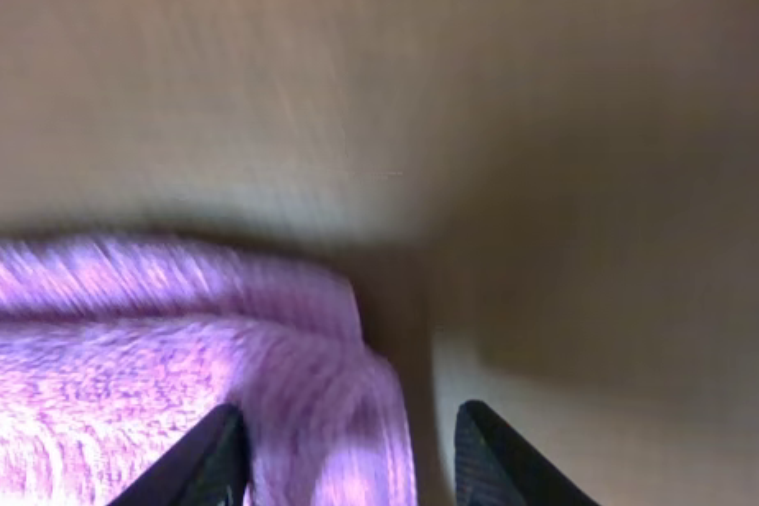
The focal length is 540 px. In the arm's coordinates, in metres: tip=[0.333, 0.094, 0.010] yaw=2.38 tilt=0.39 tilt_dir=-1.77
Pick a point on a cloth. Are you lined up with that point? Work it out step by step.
Cloth: pixel (28, 358)
Spot straight below the gripper: (354, 417)
Offset right in the image ~ -0.076 m
Offset up in the image ~ 0.006 m
Image right, in the arm's axes = (cos(yaw), sin(yaw)) = (cos(2.38), sin(2.38)) = (-0.724, 0.690)
Image up, in the arm's axes = (-sin(yaw), cos(yaw)) = (-0.690, -0.724)
Move = offset right * image right + offset up * image up = -0.076 * (-0.724, 0.690) + 0.006 * (-0.690, -0.724) = (0.051, -0.057) m
New position = tip + move = (0.333, 0.094) + (0.051, -0.057) = (0.384, 0.037) m
Distance to move = sqrt(0.051**2 + (-0.057)**2) = 0.076 m
Lined up (within 0.02 m)? 0.076 >= 0.02, so no
